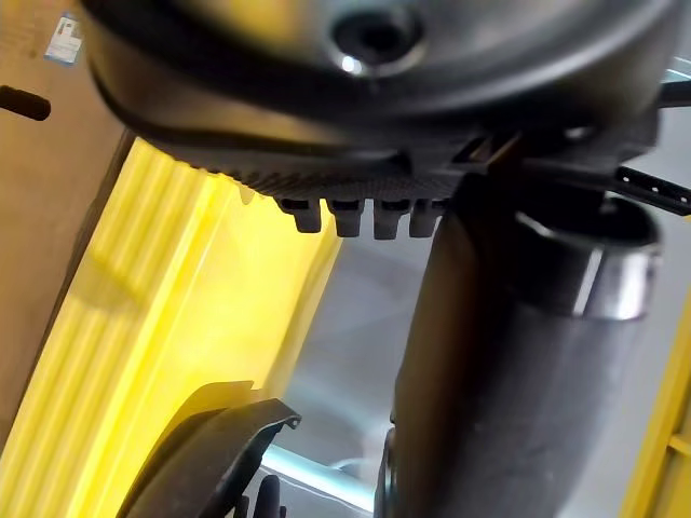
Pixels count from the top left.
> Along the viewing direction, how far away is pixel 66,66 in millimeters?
377 millimeters
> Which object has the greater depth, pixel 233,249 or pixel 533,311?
pixel 233,249
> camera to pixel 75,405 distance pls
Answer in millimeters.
156 millimeters
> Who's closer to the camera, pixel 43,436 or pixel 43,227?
pixel 43,436
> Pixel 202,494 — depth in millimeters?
196 millimeters
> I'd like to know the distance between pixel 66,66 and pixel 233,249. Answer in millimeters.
398 millimeters
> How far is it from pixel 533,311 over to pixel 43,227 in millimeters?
535 millimeters
